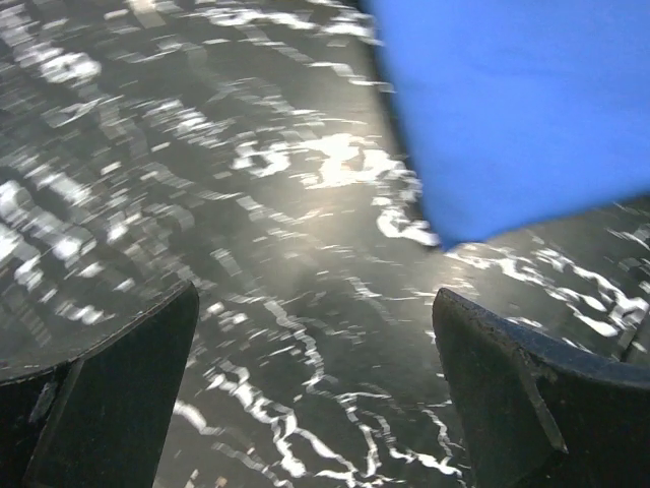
- gripper advance to level with the blue cloth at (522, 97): 151 millimeters
- lateral correction for the blue cloth: 129 millimeters right
